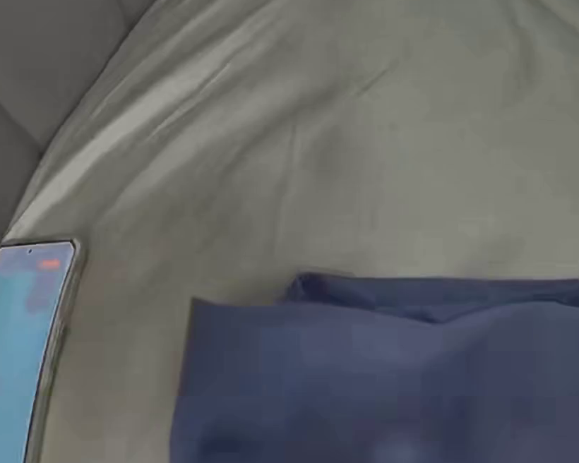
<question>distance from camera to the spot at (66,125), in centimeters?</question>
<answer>Close to 28.8 centimeters.</answer>
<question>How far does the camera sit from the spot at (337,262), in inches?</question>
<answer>Somewhere near 7.0 inches.</answer>
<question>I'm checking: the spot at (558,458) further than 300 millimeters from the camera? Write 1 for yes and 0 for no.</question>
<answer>0</answer>
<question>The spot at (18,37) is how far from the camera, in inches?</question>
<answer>Depth: 9.1 inches.</answer>
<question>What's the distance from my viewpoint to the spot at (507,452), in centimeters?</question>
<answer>The camera is 11.3 centimeters from the spot at (507,452).</answer>
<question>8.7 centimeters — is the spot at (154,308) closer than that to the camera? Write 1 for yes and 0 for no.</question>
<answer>0</answer>
